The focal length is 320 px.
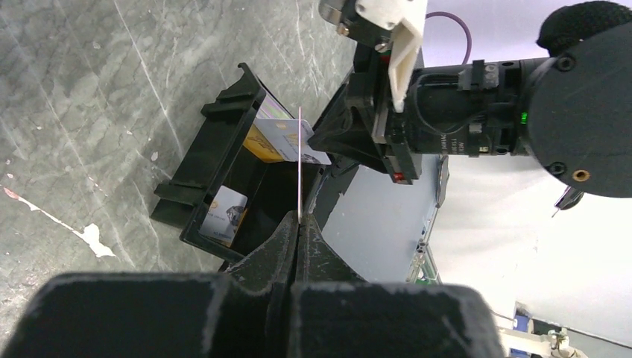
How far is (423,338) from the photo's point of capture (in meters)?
0.030

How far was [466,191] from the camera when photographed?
4.246 feet

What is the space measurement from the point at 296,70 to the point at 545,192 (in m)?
1.109

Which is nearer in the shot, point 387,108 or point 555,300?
point 387,108

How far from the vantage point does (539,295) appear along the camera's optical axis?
176.2cm

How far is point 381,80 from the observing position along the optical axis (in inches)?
7.26

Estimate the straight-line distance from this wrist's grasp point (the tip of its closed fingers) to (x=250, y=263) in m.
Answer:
0.064

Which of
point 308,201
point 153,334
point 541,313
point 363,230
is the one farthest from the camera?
point 541,313

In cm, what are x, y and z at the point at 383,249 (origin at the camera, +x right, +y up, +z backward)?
(14.3, -14.4, -67.7)

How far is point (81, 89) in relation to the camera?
239mm

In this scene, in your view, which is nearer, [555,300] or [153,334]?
[153,334]

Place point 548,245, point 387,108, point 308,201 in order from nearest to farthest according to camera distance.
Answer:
1. point 387,108
2. point 308,201
3. point 548,245

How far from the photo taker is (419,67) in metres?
0.206

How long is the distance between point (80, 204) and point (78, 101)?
78 mm

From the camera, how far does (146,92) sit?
276mm

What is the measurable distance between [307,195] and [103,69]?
214mm

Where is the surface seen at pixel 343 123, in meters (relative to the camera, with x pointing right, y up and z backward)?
(0.020, 0.040, -0.223)

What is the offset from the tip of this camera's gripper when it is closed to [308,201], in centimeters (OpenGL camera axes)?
(-0.1, -0.5, -20.1)

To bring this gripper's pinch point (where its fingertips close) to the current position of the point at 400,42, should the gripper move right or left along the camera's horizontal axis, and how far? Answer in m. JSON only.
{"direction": "right", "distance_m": 0.045}

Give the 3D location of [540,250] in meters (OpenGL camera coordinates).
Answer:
(1.000, -0.307, -1.412)

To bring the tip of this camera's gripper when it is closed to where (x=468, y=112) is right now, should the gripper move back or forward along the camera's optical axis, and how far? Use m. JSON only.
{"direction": "forward", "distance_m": 0.029}

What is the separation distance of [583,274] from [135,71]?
1.856 metres

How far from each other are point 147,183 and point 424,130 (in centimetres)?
23.4

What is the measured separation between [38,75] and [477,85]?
0.931 feet

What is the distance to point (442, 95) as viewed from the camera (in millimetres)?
183

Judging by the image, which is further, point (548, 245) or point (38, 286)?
point (548, 245)

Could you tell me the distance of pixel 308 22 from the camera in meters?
0.438
